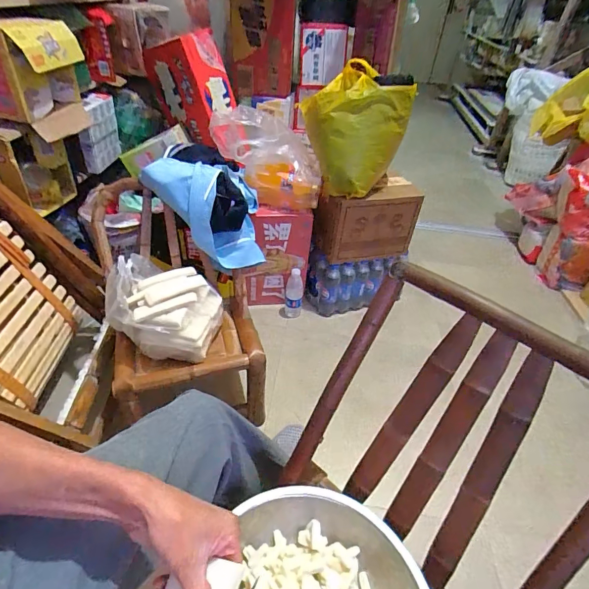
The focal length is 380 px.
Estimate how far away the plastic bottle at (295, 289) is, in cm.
144.3
